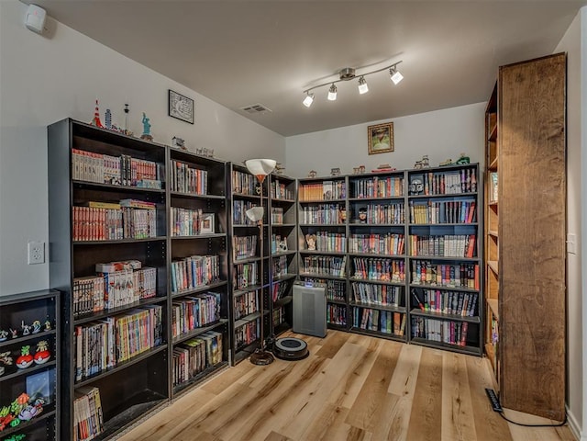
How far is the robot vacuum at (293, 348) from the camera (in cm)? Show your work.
Endpoints: (273, 348), (308, 348)
Actual span ≈ 34.9 cm
Span in pixels = 308 - 273 = 35 px
Focal length ≈ 300 px
Distance = focal length · actual span / span in pixels = 300 · 34.9 / 35 = 299.1 cm
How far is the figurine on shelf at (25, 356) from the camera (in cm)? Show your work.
Endpoints: (29, 346), (19, 369)
Actual span ≈ 12.9 cm
Span in pixels = √((29 - 19)² + (369 - 346)²) = 25 px
Distance = focal length · actual span / span in pixels = 300 · 12.9 / 25 = 154.8 cm
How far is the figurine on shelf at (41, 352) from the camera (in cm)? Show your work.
Endpoints: (42, 340), (42, 364)
Actual span ≈ 12.4 cm
Span in pixels = 364 - 340 = 24 px
Distance = focal length · actual span / span in pixels = 300 · 12.4 / 24 = 155.0 cm
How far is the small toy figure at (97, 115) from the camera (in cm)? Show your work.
Endpoints: (96, 99), (102, 127)
Actual span ≈ 18.7 cm
Span in pixels = √((102 - 96)² + (127 - 99)²) = 29 px
Distance = focal length · actual span / span in pixels = 300 · 18.7 / 29 = 193.4 cm
